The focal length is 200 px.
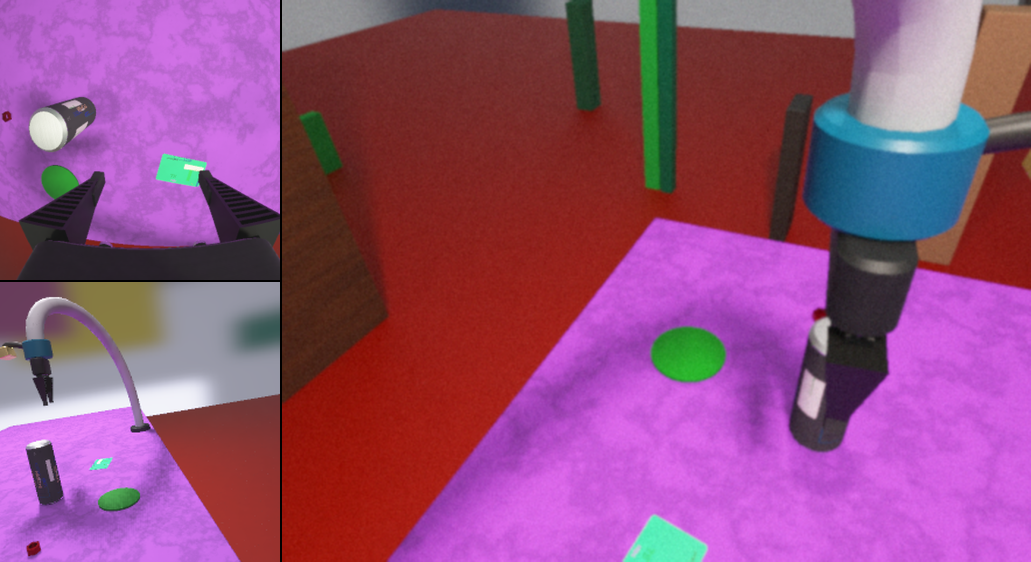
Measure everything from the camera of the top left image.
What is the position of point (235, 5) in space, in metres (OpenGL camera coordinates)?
(0.169, 0.235, -0.261)

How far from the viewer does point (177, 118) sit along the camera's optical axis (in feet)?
1.081

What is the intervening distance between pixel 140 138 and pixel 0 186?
37.5 centimetres

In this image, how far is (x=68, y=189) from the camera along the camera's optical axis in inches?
14.94

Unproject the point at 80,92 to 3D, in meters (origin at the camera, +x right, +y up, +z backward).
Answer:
(-0.105, 0.080, -0.324)

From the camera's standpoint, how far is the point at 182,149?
0.346 metres

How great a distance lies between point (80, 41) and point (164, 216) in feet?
1.235

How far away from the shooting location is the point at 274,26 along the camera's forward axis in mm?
265

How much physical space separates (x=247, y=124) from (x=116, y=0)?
0.323 meters

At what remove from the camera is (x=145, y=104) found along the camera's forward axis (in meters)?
0.325

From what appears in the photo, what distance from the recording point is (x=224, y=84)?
1.009 feet

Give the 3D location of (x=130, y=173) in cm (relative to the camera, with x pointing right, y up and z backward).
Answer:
(-1.7, -6.3, -36.5)

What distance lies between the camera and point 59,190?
38.3cm

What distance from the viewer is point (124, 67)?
1.011 feet

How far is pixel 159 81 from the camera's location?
0.312 m
